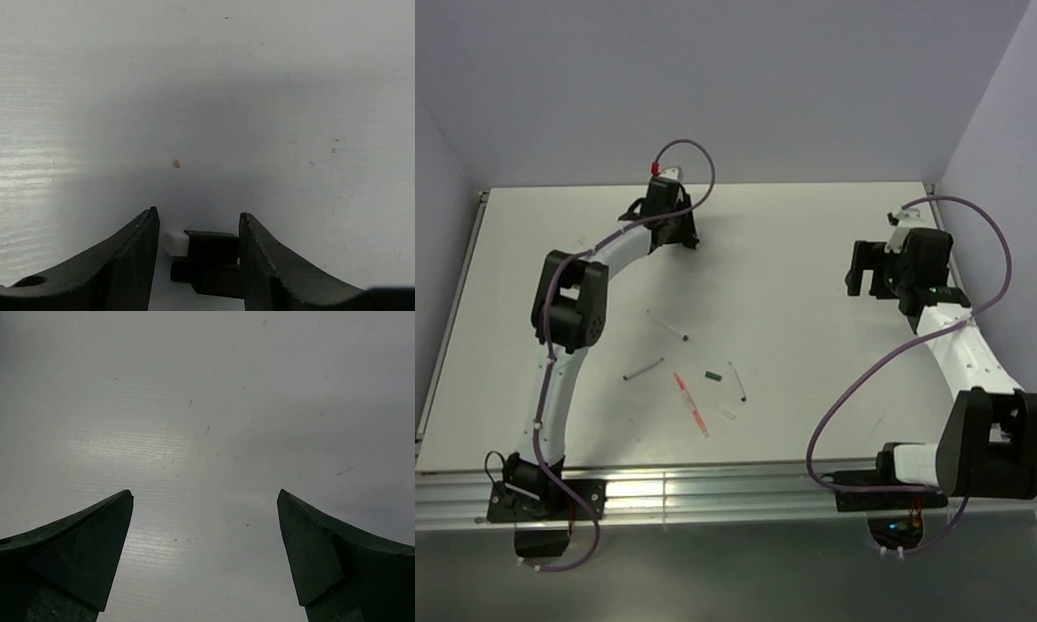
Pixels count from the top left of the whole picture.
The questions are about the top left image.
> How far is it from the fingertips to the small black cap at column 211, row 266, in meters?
0.021 m.
